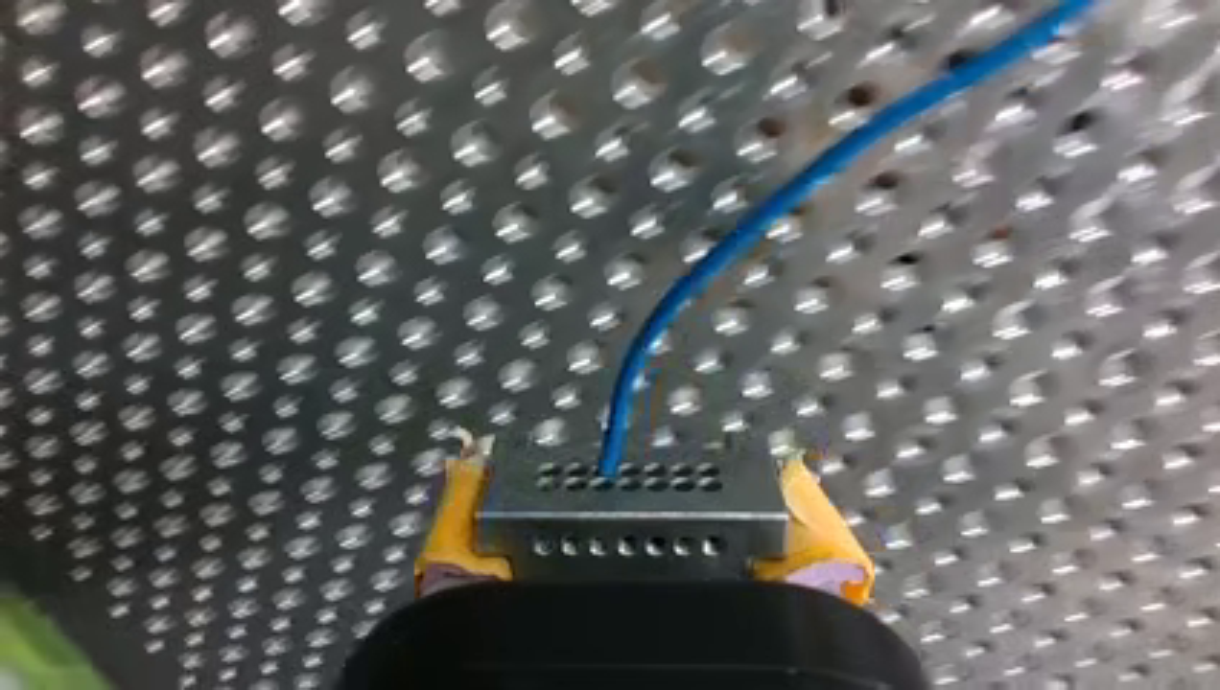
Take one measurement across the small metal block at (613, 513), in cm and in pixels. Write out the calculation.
Real span: about 4.0 cm
Edges: (479, 510), (786, 519)
Span in pixels = sqrt((786 - 479)^2 + (519 - 510)^2) = 307 px
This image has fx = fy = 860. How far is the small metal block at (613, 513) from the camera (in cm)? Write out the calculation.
Distance from the camera = focal length * real span / span in pixels = 860 * 4.0 / 307 = 11.2 cm
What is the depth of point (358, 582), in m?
0.286
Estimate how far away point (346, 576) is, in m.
0.285
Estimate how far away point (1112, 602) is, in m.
0.243
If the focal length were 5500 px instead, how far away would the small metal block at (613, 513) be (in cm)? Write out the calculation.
Distance from the camera = focal length * real span / span in pixels = 5500 * 4.0 / 307 = 71.7 cm
